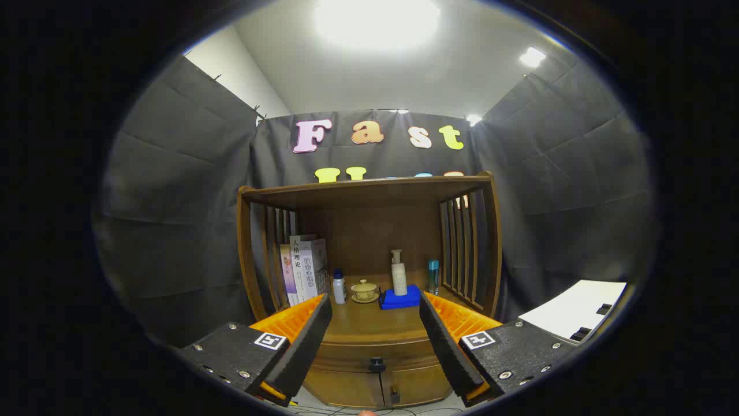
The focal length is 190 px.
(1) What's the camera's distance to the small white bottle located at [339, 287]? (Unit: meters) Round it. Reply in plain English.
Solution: Approximately 0.53 meters.
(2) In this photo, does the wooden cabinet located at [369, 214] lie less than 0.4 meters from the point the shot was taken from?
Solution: no
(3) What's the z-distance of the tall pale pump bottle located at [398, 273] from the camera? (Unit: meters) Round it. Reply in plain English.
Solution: The depth is 0.58 meters.
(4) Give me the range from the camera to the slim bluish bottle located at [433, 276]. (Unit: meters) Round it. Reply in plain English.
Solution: Estimated at 0.58 meters.
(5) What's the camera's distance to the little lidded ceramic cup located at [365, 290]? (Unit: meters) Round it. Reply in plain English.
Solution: Looks like 0.54 meters.
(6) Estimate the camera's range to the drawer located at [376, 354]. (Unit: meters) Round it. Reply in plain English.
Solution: Estimated at 0.30 meters.
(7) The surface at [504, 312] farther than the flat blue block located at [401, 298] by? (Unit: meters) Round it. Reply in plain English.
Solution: 0.37 meters.
